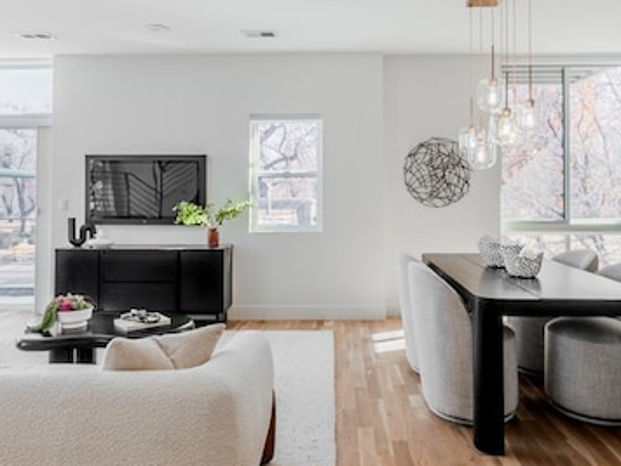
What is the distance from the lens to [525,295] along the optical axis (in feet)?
8.11

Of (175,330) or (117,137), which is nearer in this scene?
(175,330)

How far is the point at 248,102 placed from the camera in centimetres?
553

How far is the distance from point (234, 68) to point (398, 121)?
179 centimetres

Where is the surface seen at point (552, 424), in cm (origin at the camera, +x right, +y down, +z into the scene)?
(129, 102, 272)

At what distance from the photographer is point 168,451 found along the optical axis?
157 cm

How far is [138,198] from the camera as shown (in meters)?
5.63

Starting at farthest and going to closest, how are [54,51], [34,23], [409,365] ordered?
[54,51] > [34,23] > [409,365]

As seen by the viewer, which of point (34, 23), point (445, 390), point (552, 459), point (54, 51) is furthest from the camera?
point (54, 51)

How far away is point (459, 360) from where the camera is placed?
2710 mm

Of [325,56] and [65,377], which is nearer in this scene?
[65,377]

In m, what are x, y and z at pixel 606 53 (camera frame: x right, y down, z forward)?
(3.11, -1.89, 5.25)

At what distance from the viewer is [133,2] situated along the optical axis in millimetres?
4085

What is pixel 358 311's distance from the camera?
213 inches

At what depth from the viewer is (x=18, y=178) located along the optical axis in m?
6.03

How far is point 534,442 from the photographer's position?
2530 millimetres

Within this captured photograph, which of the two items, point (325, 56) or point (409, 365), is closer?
point (409, 365)

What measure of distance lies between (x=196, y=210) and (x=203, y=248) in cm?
42

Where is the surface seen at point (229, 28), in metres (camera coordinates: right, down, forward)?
(-0.70, -1.79, 4.65)

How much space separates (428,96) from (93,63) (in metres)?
3.52

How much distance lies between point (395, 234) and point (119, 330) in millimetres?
3148

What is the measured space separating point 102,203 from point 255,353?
13.8 ft

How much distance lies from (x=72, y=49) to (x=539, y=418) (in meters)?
5.29
